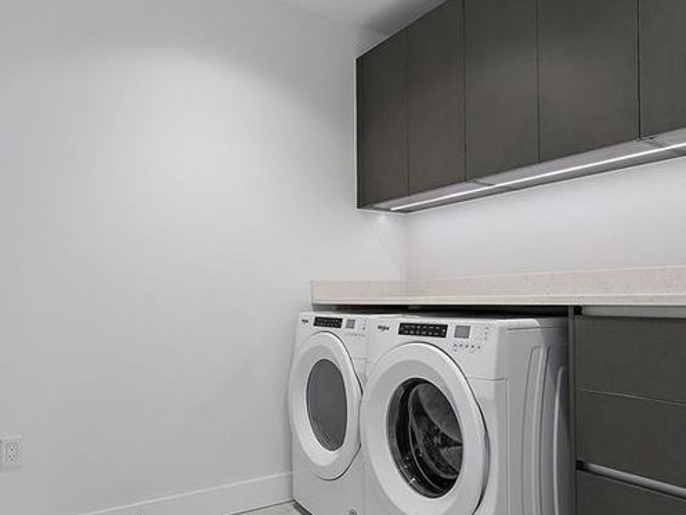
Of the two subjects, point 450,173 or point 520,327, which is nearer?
point 520,327

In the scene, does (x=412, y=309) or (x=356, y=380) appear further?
(x=412, y=309)

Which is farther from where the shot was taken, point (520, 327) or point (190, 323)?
point (190, 323)

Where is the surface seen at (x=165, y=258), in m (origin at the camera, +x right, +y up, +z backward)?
(-0.75, -0.01, -2.49)

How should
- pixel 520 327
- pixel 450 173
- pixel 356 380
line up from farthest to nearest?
pixel 450 173, pixel 356 380, pixel 520 327

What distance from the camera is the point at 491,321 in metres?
1.58

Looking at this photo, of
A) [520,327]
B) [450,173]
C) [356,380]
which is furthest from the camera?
[450,173]

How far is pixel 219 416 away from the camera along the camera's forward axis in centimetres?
255

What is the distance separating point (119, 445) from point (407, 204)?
1.78 m

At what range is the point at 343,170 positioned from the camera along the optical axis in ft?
9.89

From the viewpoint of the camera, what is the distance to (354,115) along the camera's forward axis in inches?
122

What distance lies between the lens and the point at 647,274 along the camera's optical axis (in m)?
2.02

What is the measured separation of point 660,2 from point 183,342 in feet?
7.04

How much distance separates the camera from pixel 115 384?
2.34 m

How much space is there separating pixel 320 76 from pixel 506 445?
212cm

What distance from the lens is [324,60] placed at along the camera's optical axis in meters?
3.00

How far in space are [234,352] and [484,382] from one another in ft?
4.60

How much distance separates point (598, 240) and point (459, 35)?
1042 millimetres

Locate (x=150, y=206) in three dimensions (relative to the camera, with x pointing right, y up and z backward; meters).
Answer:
(-0.80, 0.20, -2.47)

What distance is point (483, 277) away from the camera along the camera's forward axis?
2.67 metres

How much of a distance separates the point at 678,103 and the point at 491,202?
3.80 ft

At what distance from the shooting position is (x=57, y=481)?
2.19 m

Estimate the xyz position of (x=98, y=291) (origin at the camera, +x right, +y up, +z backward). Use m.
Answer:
(-0.97, -0.14, -2.35)
